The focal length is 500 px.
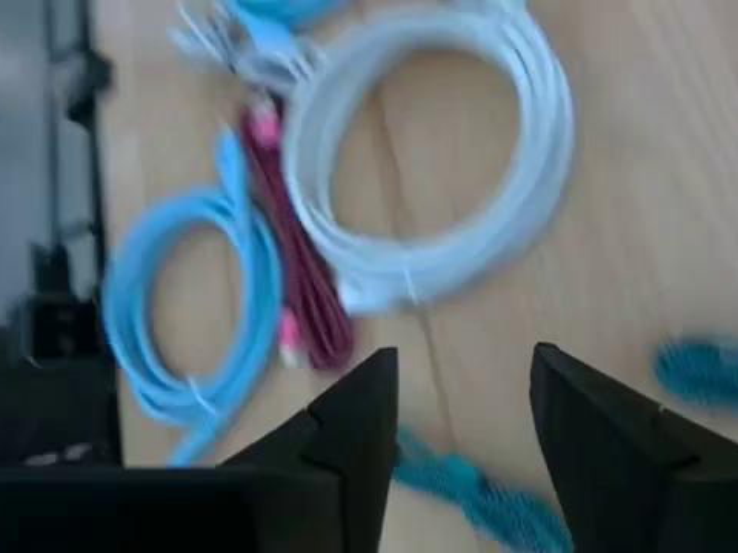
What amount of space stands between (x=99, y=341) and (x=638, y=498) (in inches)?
13.69

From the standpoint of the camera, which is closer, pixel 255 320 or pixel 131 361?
pixel 255 320

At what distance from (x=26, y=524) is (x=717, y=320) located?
19.0 cm

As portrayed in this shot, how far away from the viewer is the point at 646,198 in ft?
0.582

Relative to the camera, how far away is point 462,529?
0.668ft

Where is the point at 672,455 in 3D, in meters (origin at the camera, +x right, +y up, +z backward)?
(0.037, -0.022, -0.057)

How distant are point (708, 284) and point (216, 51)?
27.5 centimetres

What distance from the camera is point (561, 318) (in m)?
0.190

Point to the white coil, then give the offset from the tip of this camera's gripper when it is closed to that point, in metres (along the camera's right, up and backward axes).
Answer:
(428, 169), offset (0.007, 0.069, -0.123)

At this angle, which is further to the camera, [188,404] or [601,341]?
[188,404]

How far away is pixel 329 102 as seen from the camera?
246 millimetres

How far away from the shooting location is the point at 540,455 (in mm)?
189

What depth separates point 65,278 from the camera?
34.6 cm

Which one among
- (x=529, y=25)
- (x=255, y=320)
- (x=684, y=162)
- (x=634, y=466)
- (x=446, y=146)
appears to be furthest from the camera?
(x=255, y=320)

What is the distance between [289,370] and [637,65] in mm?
211

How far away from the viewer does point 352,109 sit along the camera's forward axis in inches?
10.13

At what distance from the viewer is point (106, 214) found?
37.1 centimetres

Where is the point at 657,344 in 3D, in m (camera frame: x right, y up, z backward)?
(0.104, -0.025, -0.171)
